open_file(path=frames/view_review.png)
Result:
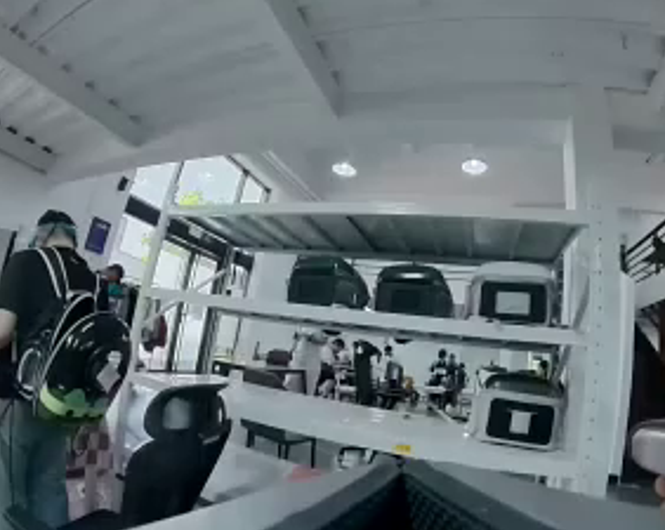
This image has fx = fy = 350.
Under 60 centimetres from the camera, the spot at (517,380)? Nope.
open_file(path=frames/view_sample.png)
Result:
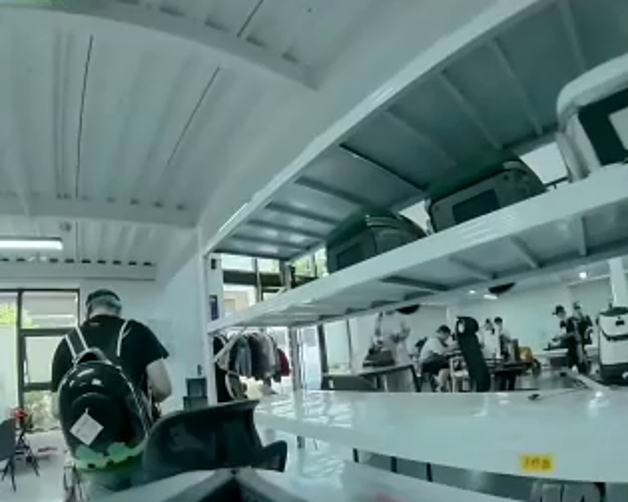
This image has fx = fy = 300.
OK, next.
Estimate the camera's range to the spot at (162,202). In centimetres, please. 289
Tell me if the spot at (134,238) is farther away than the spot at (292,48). Yep.
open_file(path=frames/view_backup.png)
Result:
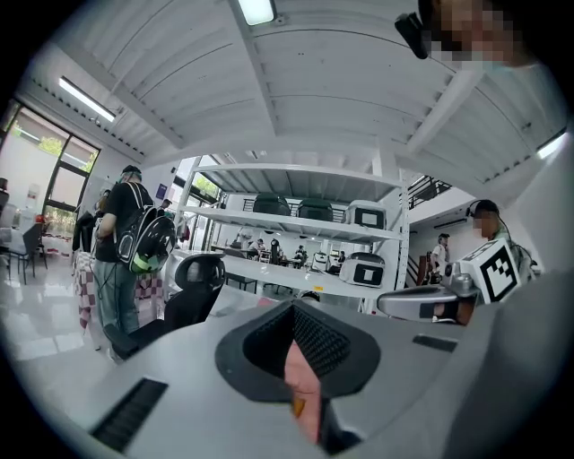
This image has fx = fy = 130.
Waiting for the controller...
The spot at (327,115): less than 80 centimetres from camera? Nope.
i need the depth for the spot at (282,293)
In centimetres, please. 272
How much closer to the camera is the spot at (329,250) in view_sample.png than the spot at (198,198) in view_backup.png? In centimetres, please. 385
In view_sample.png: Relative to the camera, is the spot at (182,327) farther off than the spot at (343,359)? Nope.
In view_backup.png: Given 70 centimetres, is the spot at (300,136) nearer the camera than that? Nope.
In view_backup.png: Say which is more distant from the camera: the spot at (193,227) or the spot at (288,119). spot at (193,227)
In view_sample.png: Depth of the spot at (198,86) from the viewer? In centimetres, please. 180
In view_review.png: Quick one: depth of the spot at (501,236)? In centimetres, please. 140
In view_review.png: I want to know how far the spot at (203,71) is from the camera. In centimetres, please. 228
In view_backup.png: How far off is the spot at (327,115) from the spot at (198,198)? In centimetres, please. 562
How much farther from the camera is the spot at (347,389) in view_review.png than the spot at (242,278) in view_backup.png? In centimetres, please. 358
